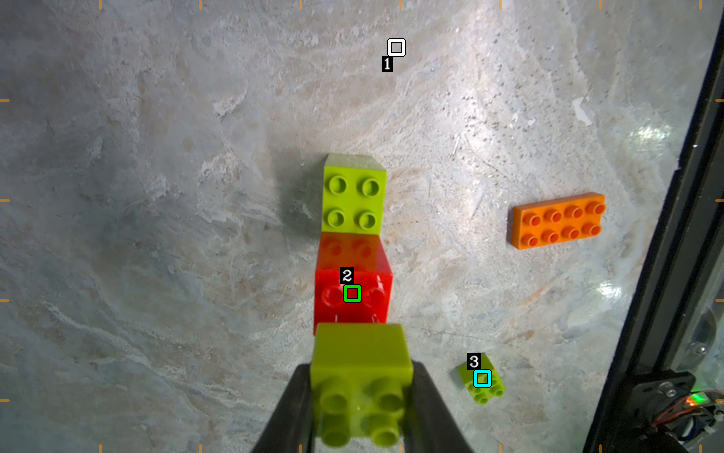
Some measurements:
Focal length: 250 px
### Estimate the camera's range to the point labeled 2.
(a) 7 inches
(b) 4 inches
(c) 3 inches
b

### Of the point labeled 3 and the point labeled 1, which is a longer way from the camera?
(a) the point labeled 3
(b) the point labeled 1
a

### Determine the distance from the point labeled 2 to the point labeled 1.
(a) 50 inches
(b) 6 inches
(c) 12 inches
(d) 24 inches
b

